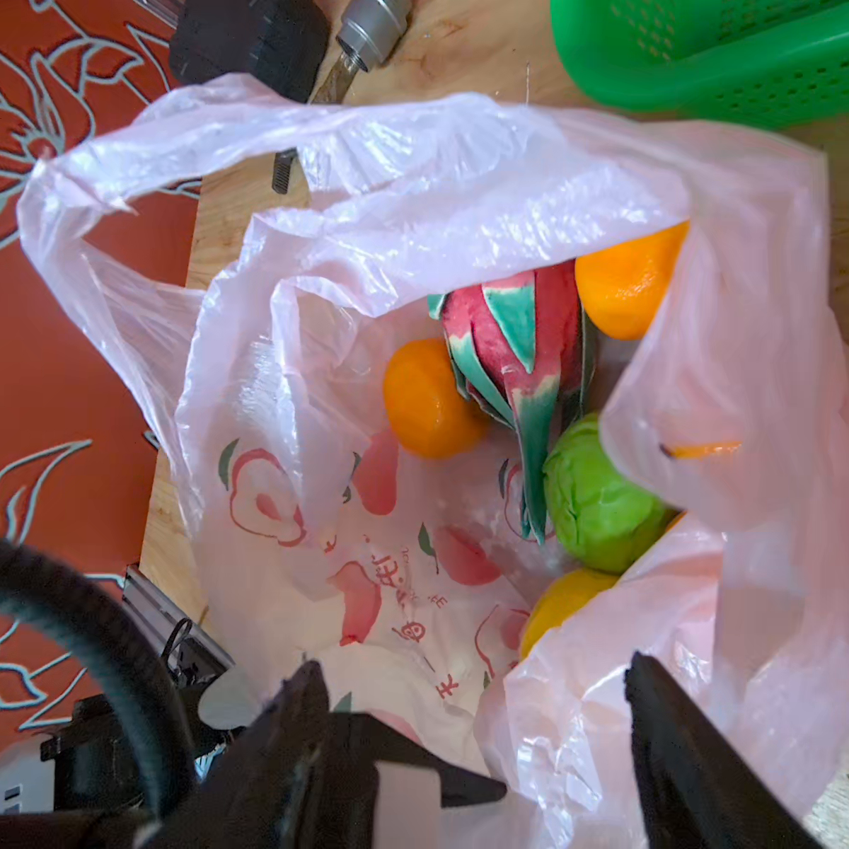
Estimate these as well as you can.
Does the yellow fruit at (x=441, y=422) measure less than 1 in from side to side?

No.

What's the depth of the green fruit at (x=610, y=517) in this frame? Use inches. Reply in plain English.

The green fruit at (x=610, y=517) sits about 8.4 in away.

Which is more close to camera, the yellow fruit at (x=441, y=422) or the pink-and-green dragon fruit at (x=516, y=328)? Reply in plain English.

Going with the pink-and-green dragon fruit.

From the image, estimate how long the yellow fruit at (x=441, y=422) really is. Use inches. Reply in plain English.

close to 2.8 in

